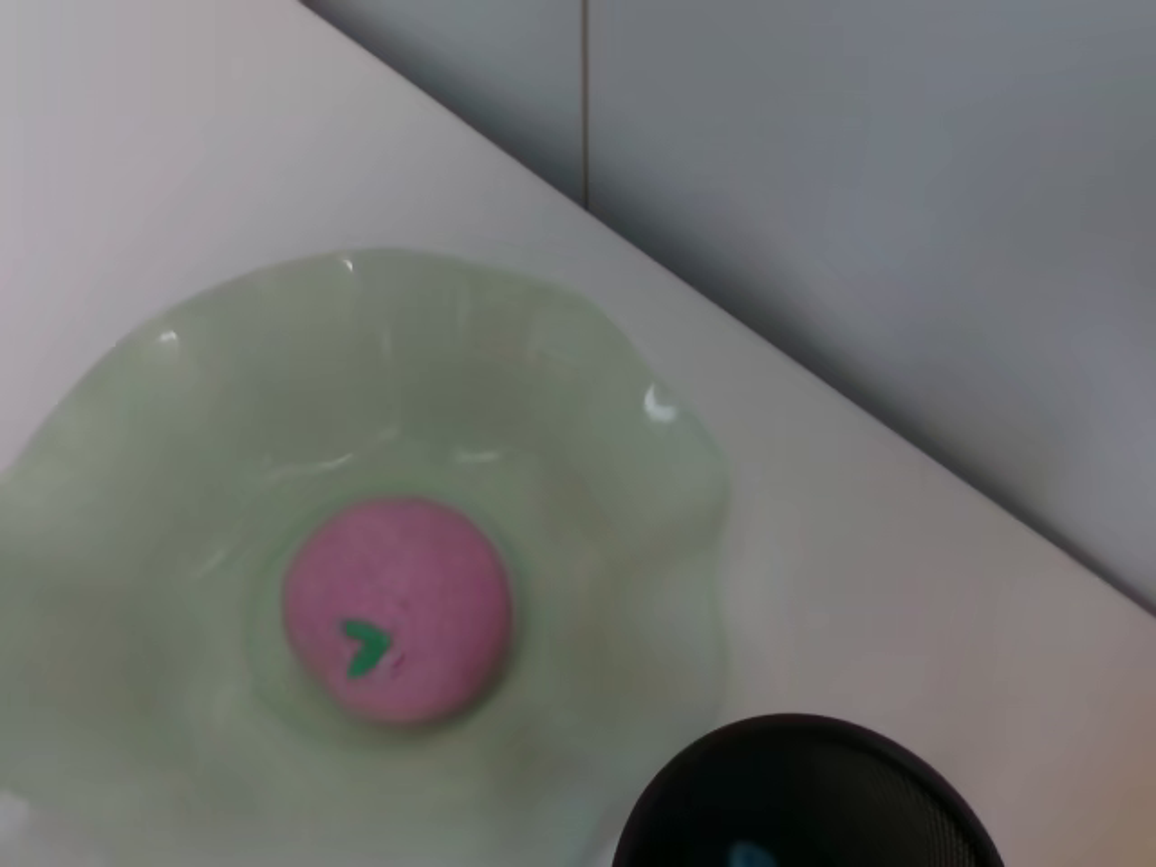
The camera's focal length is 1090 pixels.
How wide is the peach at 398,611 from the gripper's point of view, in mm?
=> Approx. 68 mm.
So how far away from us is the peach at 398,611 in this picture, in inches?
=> Approx. 11.9 in.
